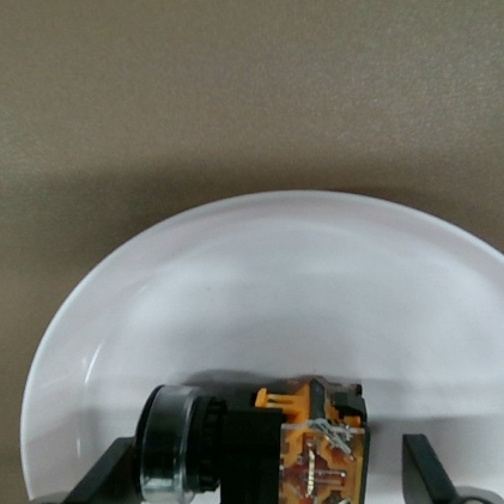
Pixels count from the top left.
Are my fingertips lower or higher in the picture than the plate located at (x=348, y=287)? Lower.
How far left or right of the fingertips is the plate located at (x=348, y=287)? Right: 2.5 centimetres.
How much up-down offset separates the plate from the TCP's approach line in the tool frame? Up: 5.8 centimetres.
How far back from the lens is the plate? 14.3 centimetres.
